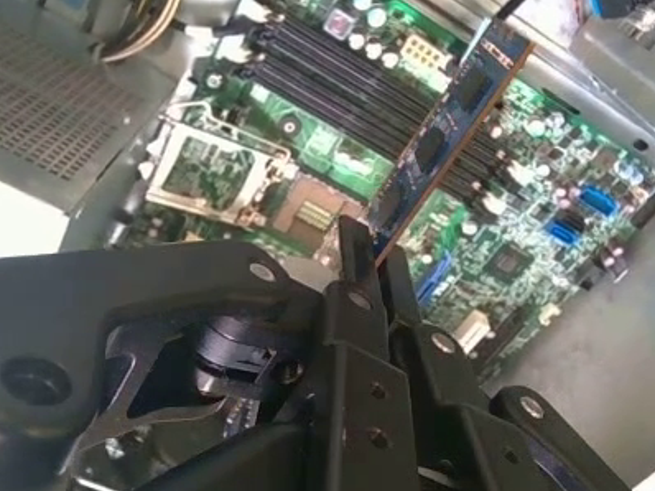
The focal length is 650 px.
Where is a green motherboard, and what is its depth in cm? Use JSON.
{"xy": [540, 238], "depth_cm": 36.6}
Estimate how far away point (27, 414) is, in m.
0.065
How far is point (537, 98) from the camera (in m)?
0.323
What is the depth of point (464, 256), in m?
0.373
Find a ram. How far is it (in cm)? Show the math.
Location: (450, 132)
Opposite edges: (376, 233), (510, 32)
Size in the image = √((510 − 376)² + (233 − 32)²) = 242 px
Physical size ≈ 5.1 cm
Distance from the camera = focal length × physical size ÷ size in the image = 650 × 5.1 ÷ 242 = 13.7 cm
